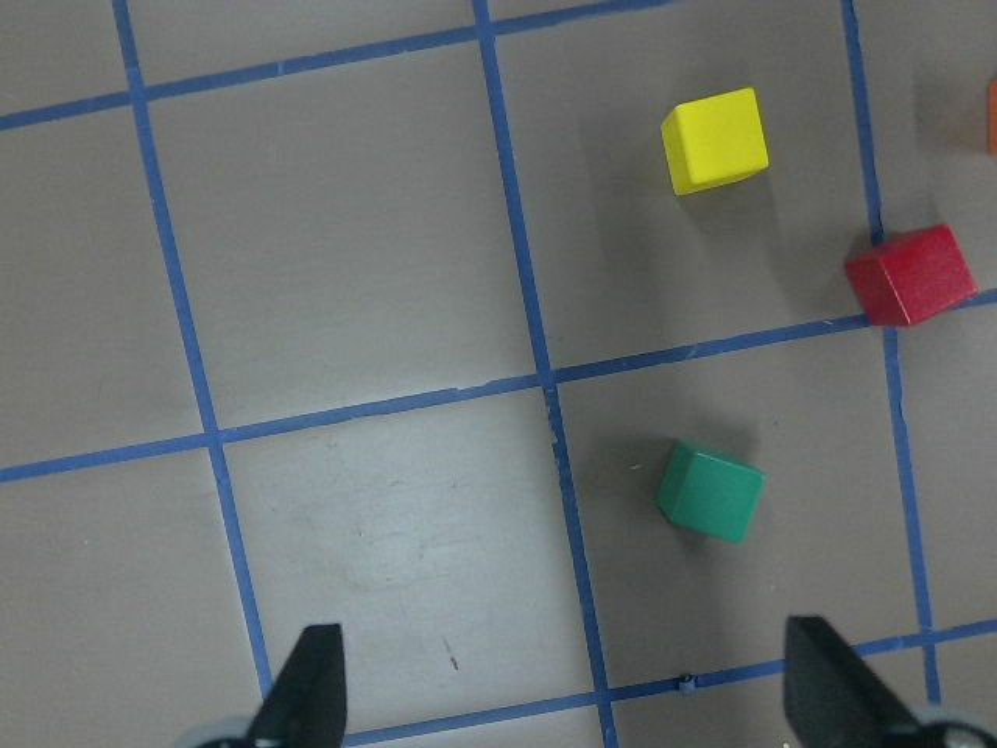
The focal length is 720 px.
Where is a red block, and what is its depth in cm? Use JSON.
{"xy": [912, 276], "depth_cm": 45.1}
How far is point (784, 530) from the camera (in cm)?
51.7
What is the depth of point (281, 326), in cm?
50.3
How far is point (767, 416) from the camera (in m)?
0.509
